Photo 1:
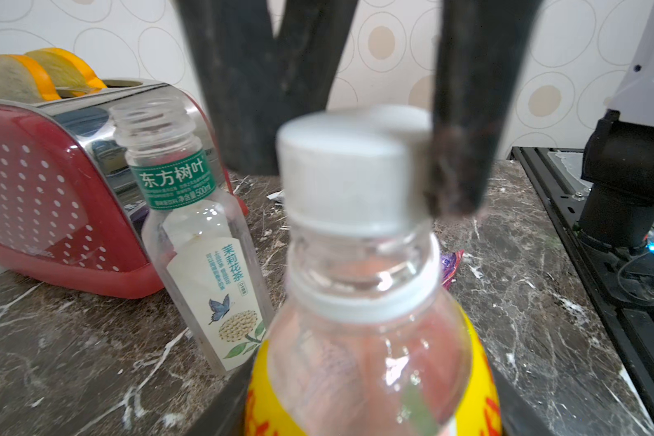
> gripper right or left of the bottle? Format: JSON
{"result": "right"}
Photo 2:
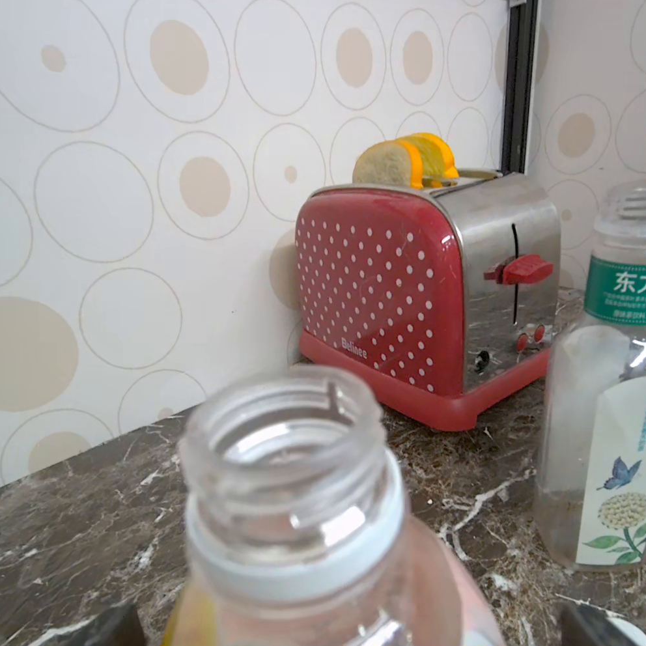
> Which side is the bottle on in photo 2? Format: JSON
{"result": "right"}
